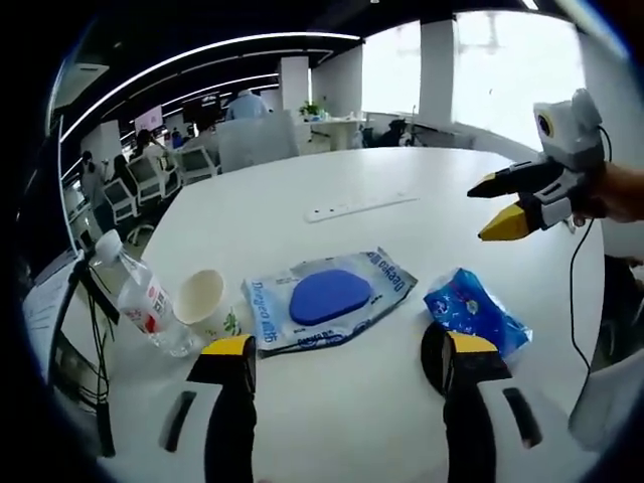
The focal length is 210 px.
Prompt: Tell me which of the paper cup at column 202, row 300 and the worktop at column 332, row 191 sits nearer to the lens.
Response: The paper cup

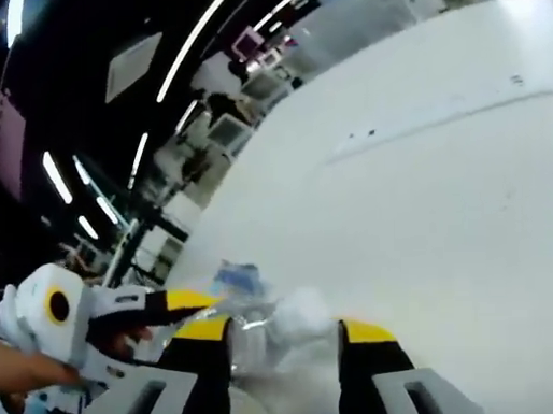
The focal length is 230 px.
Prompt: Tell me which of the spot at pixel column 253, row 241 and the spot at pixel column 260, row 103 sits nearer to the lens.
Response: The spot at pixel column 253, row 241

